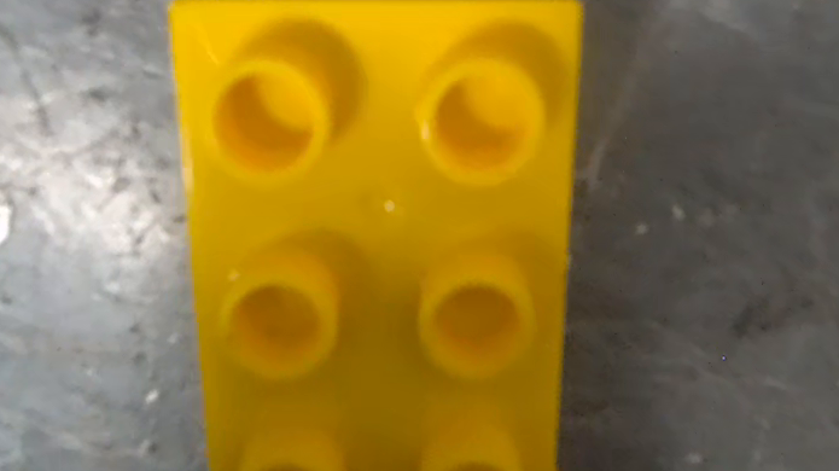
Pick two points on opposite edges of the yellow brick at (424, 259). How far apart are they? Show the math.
True size ≈ 3.1 cm
Opposite edges: (192, 258), (565, 260)
Size in the image = √((565 - 192)² + (260 - 258)²) = 373 px
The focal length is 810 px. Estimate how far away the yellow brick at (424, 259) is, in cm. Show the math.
Depth = focal length · true size / size in the image = 810 · 3.1 / 373 = 6.7 cm
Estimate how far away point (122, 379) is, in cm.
9.2
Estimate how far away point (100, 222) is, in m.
0.09
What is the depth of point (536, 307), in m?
0.07
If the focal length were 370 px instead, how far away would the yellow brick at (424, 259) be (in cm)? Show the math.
Depth = focal length · true size / size in the image = 370 · 3.1 / 373 = 3.1 cm
